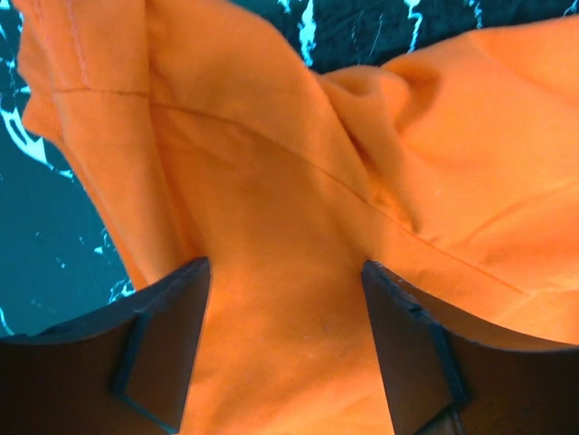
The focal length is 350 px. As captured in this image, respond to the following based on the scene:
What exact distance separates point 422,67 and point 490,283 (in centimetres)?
9.0

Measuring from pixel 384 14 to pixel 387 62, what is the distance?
0.72 inches

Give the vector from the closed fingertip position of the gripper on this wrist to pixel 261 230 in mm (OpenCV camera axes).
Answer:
(-10, -15, -7)

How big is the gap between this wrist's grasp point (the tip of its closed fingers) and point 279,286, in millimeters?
9

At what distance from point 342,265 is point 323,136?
0.174ft

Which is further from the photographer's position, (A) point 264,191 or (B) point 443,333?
(A) point 264,191

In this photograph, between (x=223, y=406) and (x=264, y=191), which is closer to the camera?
(x=264, y=191)

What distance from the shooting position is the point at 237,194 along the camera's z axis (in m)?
0.14

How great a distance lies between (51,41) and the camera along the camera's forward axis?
0.359ft

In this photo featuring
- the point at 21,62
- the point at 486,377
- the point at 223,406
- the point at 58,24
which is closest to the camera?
the point at 486,377

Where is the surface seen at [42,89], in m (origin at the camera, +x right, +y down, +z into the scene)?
(-0.095, -0.050, 0.133)

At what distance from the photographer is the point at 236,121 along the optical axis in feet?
0.42

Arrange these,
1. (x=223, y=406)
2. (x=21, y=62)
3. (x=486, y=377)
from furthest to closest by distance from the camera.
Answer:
(x=223, y=406) > (x=21, y=62) > (x=486, y=377)

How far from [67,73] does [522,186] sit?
164 mm

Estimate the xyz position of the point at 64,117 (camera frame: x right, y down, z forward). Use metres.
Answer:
(-0.076, -0.035, 0.117)

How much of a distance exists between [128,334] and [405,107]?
11.1cm

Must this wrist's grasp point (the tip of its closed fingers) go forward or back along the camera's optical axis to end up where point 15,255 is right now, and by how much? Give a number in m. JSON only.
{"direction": "forward", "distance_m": 0.024}

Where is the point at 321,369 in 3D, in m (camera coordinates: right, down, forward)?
(0.013, 0.065, 0.154)

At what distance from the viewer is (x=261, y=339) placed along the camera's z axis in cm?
15.5

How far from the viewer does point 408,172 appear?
12.8 cm

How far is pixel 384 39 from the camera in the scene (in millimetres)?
133

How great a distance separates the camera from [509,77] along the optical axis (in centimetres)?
12.1

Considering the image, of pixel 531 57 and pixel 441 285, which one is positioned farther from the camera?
pixel 441 285

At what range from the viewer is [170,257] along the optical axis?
0.14 metres

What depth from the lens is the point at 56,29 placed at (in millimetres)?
108

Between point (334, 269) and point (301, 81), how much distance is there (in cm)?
7.4

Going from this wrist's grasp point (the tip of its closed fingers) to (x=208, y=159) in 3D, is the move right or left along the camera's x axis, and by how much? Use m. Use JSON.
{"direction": "left", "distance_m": 0.030}
